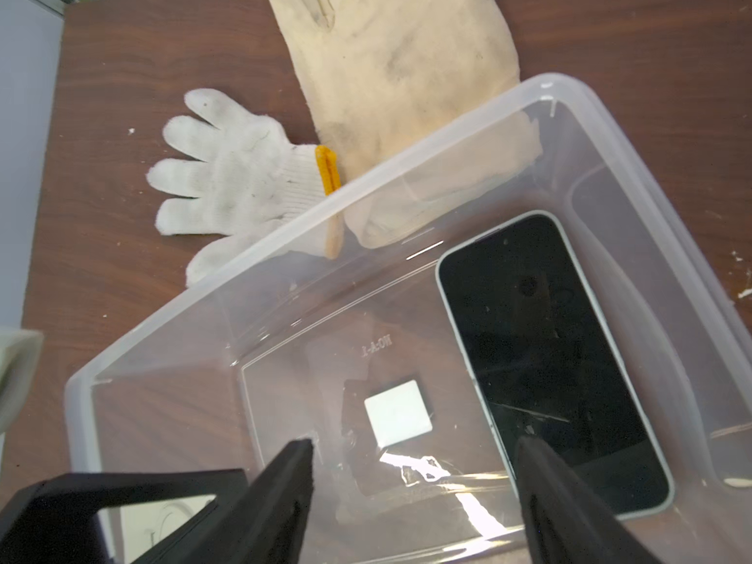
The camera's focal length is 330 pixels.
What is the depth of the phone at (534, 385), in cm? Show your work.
Real size ≈ 7.4 cm
Edges: (484, 407), (617, 351)
Apparent size = √((617 - 484)² + (407 - 351)²) = 144 px
Distance from the camera = focal length · real size / apparent size = 330 · 7.4 / 144 = 17.0 cm
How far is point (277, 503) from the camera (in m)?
0.07
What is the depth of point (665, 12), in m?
0.17
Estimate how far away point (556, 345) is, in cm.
17.6
